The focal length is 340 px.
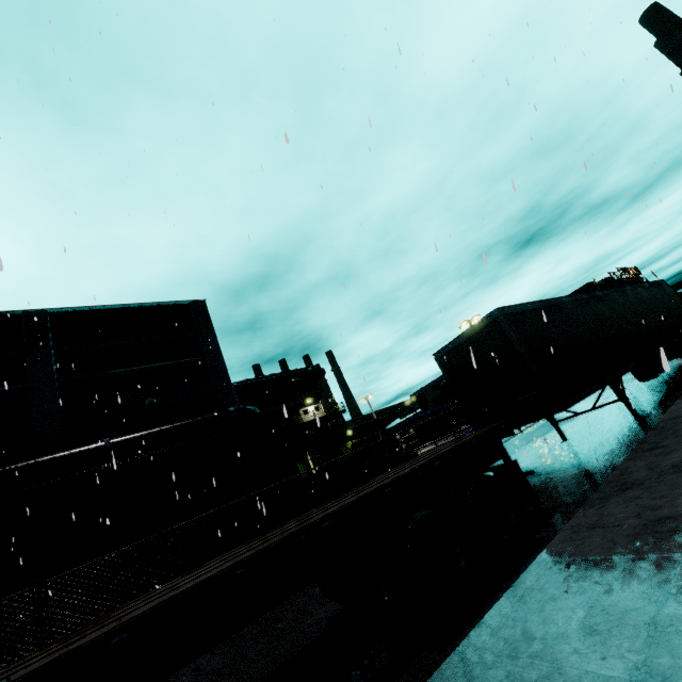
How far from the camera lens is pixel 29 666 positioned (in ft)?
9.32

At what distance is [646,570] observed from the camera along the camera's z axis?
2.50 metres

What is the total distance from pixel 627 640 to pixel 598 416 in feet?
45.2

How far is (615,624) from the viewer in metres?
2.13

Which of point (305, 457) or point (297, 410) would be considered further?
point (297, 410)

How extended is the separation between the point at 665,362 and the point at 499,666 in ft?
7.23

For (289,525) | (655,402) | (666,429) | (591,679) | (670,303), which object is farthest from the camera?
(670,303)

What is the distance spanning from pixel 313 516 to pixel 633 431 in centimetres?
867

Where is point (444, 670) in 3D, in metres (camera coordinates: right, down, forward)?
(0.74, 2.35, 2.43)

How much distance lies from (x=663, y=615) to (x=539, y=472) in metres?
7.59

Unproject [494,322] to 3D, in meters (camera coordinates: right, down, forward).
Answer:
(4.00, -0.48, 8.85)

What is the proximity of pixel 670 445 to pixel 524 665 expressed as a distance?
14.5ft

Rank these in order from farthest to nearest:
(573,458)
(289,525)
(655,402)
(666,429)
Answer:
(655,402) → (573,458) → (666,429) → (289,525)

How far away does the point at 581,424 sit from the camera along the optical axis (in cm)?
1288

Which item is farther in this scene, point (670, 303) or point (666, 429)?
point (670, 303)

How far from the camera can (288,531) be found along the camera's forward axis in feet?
13.9

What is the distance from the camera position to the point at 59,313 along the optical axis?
18109 mm

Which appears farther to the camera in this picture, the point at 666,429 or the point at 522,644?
the point at 666,429

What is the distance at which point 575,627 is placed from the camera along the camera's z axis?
89.3 inches

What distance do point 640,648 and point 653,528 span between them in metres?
1.54

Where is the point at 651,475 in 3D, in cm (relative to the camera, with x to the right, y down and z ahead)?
(373, 162, 410)

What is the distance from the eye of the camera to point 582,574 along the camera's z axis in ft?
9.18

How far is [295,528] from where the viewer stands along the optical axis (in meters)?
4.21
